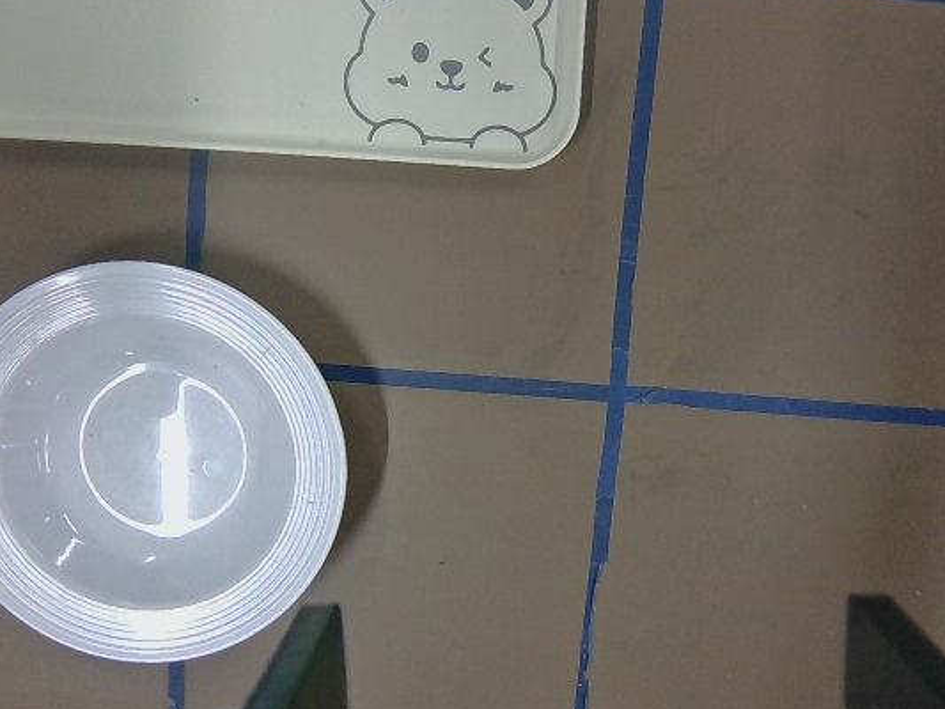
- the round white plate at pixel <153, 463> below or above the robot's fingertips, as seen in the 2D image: above
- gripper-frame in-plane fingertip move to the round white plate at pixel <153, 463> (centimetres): left by 22.9 / down by 5.9
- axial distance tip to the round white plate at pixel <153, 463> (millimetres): 309
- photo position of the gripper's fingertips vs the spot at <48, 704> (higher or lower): higher
